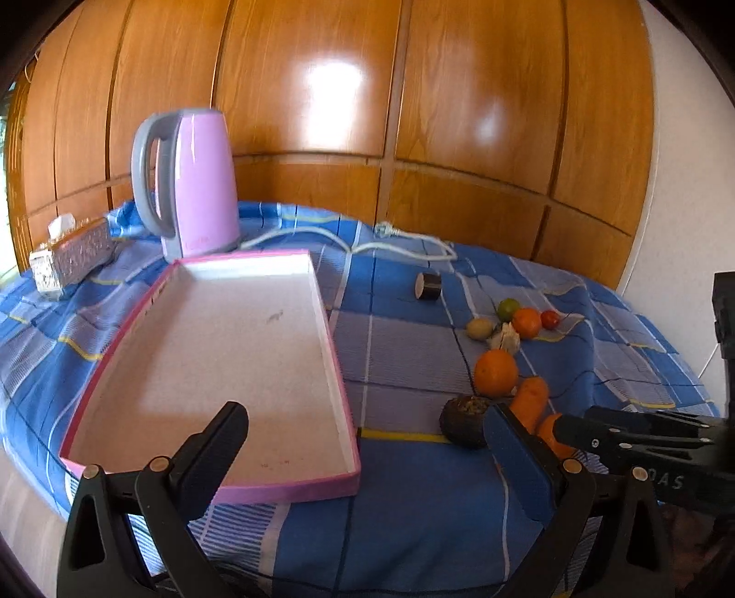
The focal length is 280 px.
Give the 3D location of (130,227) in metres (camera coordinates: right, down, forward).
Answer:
(-0.606, -0.240, 0.512)

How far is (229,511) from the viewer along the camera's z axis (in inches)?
4.48

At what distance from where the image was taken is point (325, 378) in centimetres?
21.0

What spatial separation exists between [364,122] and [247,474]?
1.896 feet

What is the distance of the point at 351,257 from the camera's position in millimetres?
397

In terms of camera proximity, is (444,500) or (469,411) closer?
(444,500)

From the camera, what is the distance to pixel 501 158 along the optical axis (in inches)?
18.84

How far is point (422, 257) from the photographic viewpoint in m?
0.437

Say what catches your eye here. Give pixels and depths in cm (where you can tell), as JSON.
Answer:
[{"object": "smooth lilac plastic kettle", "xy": [202, 184], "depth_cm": 32.3}, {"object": "pink tray", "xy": [316, 305]}, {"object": "tissue box", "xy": [73, 260]}]

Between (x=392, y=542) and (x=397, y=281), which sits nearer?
(x=392, y=542)

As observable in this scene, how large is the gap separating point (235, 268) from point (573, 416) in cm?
38.2

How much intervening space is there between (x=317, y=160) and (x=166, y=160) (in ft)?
1.008

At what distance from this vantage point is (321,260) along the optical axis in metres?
0.396

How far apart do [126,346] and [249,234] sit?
347mm

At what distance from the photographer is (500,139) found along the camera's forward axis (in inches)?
17.92

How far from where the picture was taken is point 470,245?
0.591 metres

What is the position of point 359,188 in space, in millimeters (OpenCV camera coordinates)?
(-11, -268, 534)

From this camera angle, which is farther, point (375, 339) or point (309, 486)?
point (375, 339)
